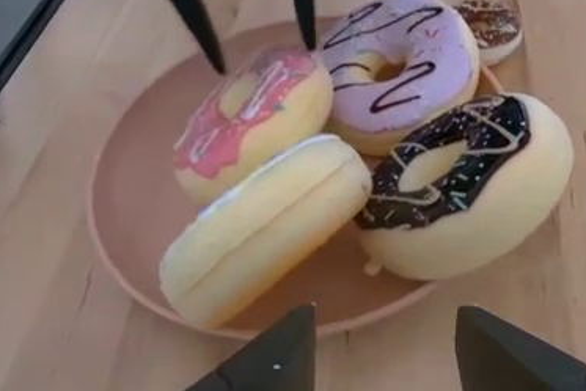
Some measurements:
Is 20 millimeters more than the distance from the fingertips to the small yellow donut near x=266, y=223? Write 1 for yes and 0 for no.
0
